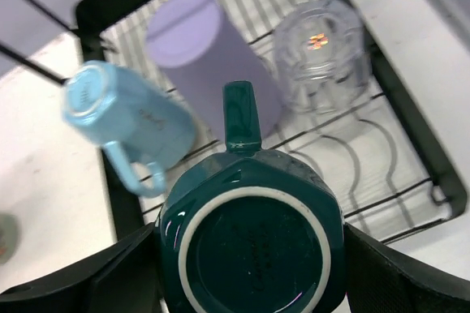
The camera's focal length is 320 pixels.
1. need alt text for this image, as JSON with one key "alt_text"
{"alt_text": "Gripper holding a dark teal mug in front of a wire rack with a light-blue mug, a purple cylindrical object and a clear glass"}
2. Next: overall length of the blue mug located at (125, 121).
12.2 centimetres
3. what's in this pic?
A dark teal mug is held between black gripper fingers above a black wire rack, with a light-blue mug, a purple cup-like object and a clear glass behind it.
4. open gripper how much for the blue mug located at (125, 121)?
7.2 centimetres
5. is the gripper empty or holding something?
Holding something
